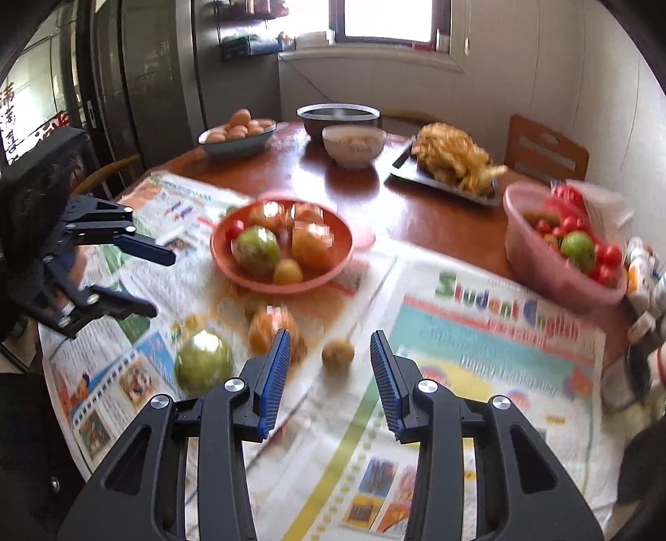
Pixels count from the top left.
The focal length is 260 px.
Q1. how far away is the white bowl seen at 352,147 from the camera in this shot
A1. 37.3 centimeters

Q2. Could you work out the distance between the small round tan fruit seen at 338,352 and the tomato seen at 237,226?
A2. 17.2 centimeters

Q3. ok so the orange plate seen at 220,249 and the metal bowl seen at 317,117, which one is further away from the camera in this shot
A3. the metal bowl

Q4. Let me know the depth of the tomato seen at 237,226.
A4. 25.7 centimeters

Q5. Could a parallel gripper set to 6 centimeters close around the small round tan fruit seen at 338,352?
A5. yes

